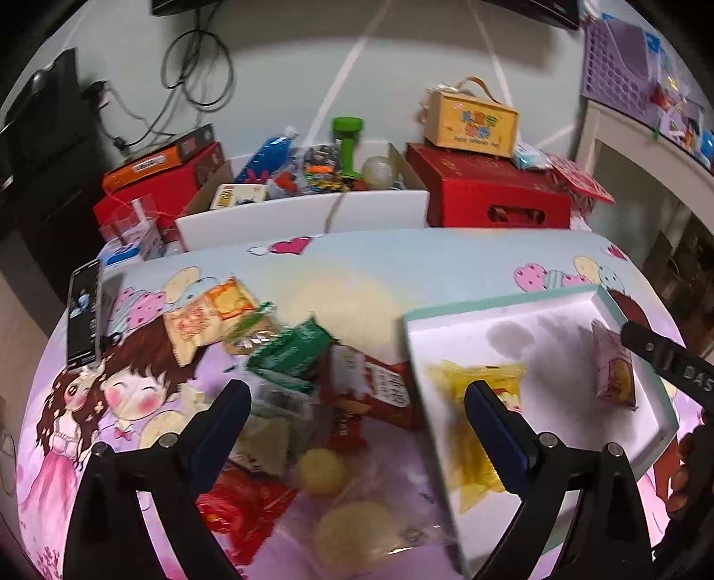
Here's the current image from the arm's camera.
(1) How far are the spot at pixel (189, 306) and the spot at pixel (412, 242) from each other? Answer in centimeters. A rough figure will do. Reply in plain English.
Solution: The direct distance between the spot at pixel (189, 306) and the spot at pixel (412, 242) works out to 28 cm.
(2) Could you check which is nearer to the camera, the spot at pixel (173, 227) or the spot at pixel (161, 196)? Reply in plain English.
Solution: Comparing the spot at pixel (173, 227) and the spot at pixel (161, 196), the smaller distance from the camera belongs to the spot at pixel (161, 196).
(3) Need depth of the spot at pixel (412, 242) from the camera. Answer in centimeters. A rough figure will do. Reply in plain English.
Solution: By my estimate, the spot at pixel (412, 242) is 35 cm from the camera.
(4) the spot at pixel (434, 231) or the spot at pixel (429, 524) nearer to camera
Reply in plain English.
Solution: Weighing the spot at pixel (434, 231) against the spot at pixel (429, 524) for camera distance, the nearer is the spot at pixel (429, 524).
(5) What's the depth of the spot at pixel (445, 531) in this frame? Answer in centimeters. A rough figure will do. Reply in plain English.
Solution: The camera's distance to the spot at pixel (445, 531) comes out to 13 cm.
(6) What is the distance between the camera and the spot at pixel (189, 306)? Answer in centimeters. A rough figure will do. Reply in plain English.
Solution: The estimated depth of the spot at pixel (189, 306) from the camera is 24 cm.
